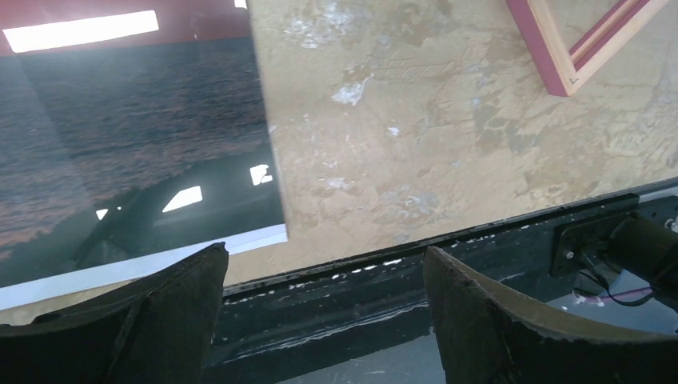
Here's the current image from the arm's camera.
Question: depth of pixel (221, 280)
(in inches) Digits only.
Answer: 5.4

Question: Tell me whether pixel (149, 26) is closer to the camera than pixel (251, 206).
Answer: Yes.

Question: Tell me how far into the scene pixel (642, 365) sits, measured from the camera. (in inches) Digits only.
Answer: 1.8

